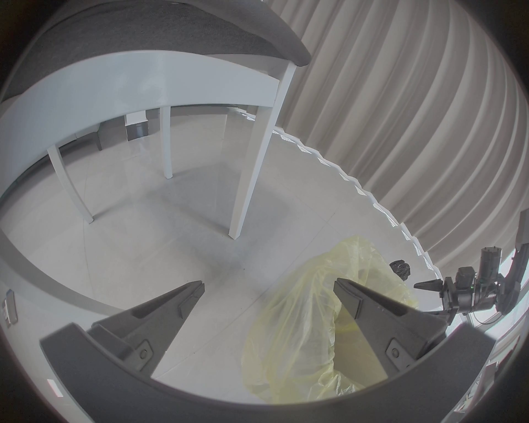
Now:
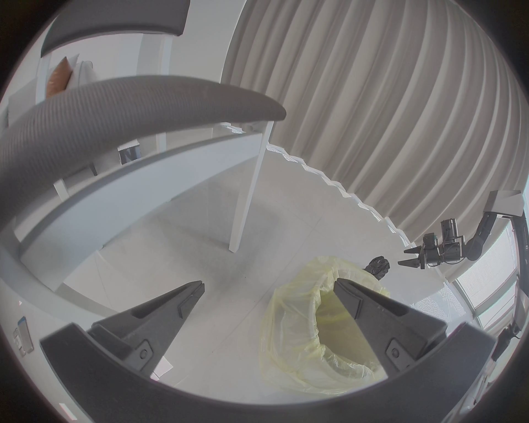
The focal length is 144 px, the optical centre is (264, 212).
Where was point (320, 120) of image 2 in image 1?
[341, 110]
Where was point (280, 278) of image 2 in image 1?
[285, 275]
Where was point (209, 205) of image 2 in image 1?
[212, 184]
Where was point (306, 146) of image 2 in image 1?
[323, 137]
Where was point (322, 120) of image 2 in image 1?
[342, 110]
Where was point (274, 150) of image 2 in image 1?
[288, 140]
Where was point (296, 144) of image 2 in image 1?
[313, 134]
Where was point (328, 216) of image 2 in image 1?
[343, 211]
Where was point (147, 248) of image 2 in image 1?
[137, 224]
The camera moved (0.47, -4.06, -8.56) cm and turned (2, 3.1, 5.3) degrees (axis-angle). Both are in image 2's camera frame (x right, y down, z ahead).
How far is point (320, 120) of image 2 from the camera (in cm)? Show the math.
In image 1: (341, 110)
Lens distortion: too large to triangulate
Depth by eye ≈ 107.1 cm
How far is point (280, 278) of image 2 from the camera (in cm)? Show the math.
In image 1: (285, 275)
Lens distortion: small
Without the rotation = (285, 275) rotated by (-2, -3.1, -5.3) degrees = (283, 279)
Parallax in x = 283 − 280 = 3 px, too small to triangulate
Depth by eye ≈ 49.7 cm
